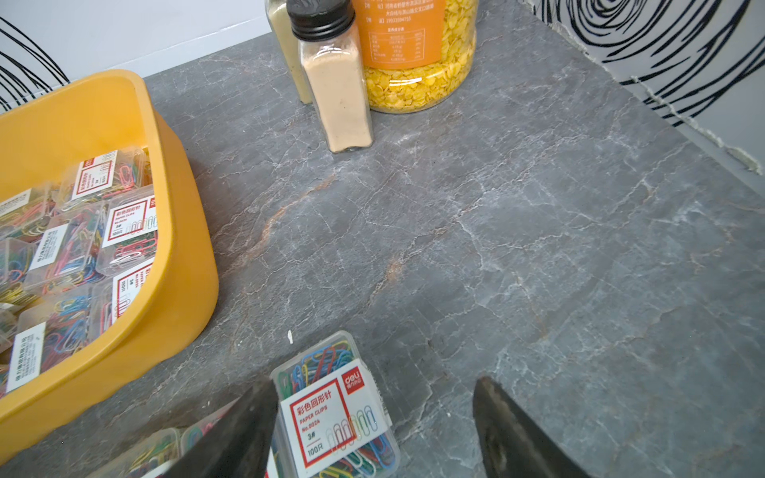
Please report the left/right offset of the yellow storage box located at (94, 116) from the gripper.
left: 25.6 cm
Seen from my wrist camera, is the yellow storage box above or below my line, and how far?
up: 7.2 cm
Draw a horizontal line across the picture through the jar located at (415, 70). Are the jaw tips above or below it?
below
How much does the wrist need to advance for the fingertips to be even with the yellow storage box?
19.8 cm
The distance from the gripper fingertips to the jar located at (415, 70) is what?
22.5 cm
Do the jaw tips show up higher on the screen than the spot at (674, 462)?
yes
